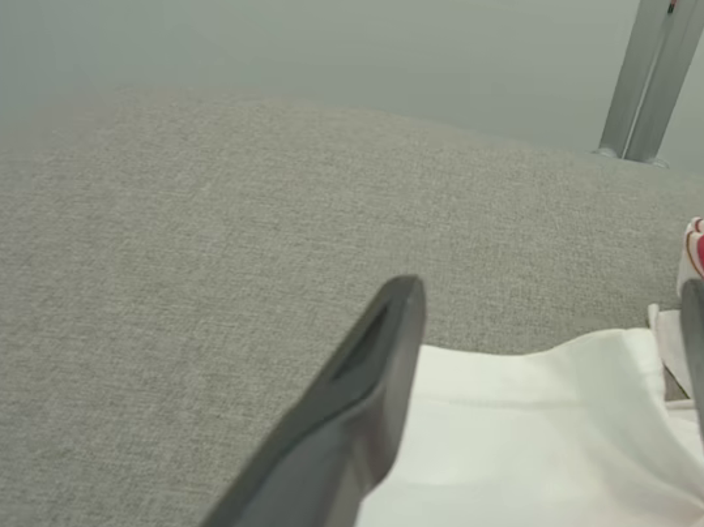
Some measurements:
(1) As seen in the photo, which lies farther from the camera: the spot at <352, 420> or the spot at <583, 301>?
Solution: the spot at <583, 301>
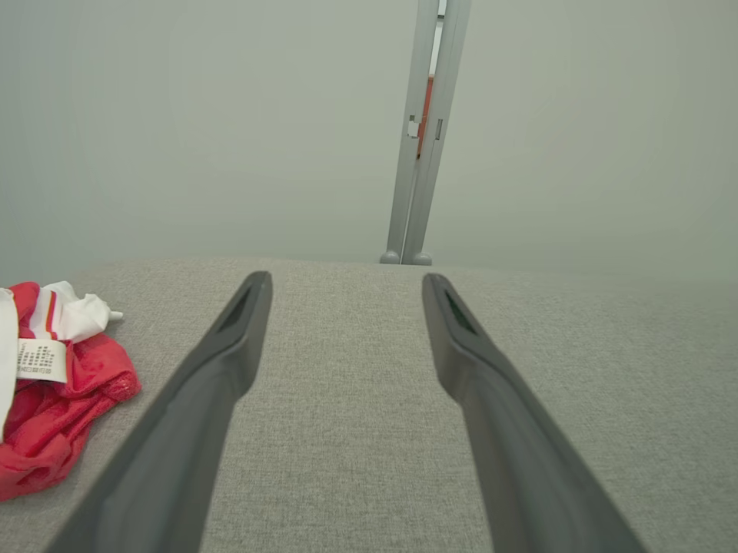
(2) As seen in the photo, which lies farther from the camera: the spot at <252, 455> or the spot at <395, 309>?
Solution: the spot at <395, 309>
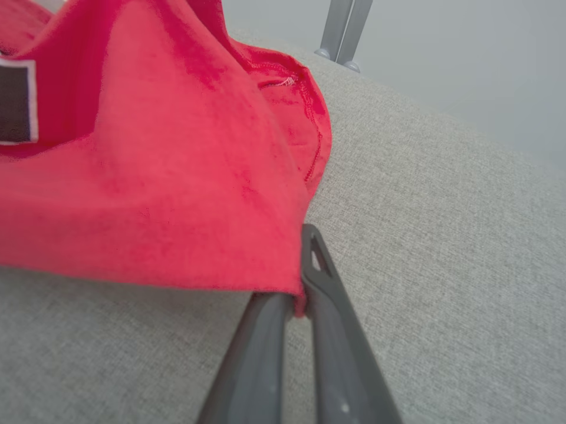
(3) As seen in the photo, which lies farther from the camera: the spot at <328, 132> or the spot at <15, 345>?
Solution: the spot at <328, 132>
